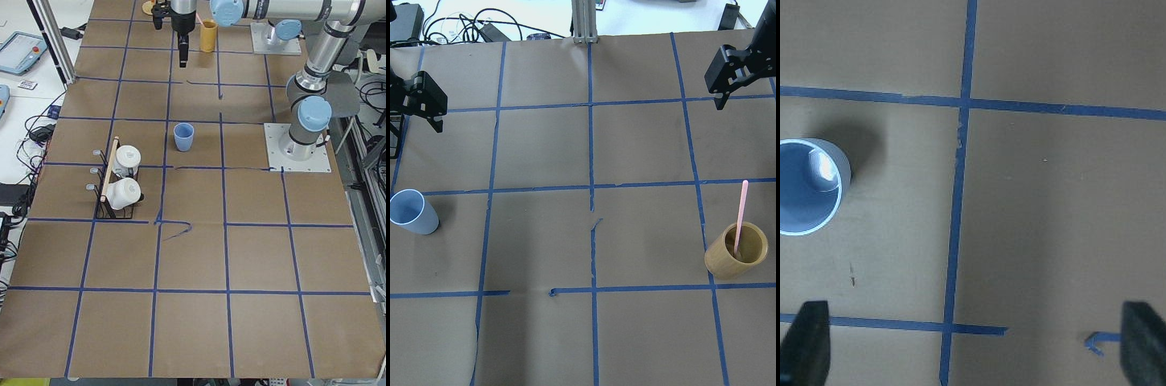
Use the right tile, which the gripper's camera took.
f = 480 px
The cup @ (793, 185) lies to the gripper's left.
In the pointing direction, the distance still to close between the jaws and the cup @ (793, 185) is 292 millimeters.
